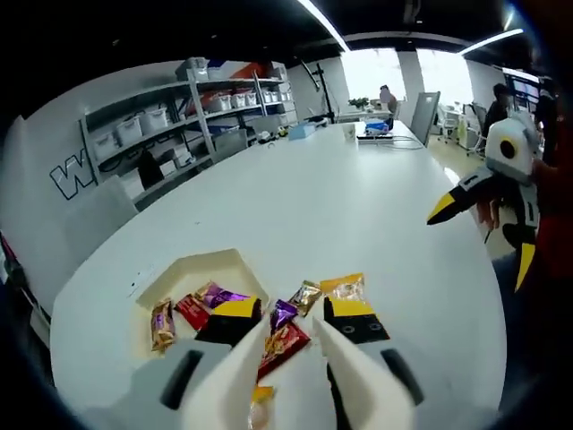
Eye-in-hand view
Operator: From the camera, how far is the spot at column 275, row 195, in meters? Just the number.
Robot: 0.476
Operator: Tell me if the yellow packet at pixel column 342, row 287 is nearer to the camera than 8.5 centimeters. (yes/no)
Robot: no
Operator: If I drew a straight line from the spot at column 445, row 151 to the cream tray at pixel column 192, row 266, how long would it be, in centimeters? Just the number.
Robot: 430.9
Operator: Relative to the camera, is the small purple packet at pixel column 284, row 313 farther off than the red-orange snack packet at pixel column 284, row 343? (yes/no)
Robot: yes
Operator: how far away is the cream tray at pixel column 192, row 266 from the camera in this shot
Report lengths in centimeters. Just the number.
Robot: 26.8
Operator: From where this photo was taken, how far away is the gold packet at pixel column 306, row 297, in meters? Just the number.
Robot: 0.196
